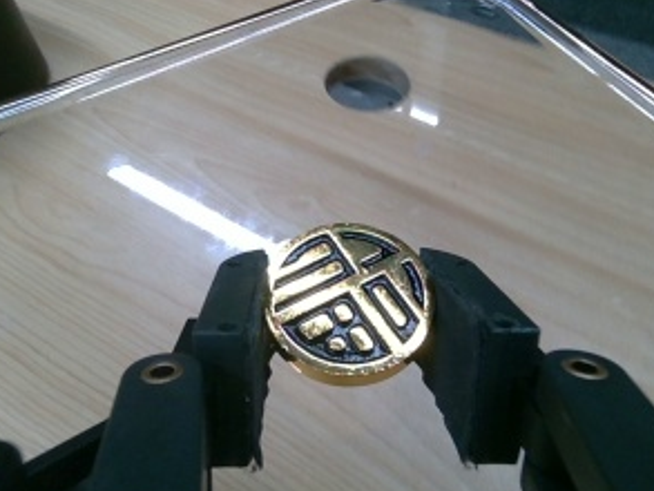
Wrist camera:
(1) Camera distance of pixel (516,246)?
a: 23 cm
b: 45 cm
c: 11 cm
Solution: a: 23 cm
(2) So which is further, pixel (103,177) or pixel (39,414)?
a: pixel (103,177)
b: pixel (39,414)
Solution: a: pixel (103,177)
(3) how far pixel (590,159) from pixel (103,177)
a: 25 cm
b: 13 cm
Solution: a: 25 cm
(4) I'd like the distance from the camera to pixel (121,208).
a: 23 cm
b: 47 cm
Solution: a: 23 cm
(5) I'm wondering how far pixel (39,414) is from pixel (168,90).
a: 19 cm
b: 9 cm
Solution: a: 19 cm
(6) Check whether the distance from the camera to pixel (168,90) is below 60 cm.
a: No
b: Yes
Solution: b: Yes
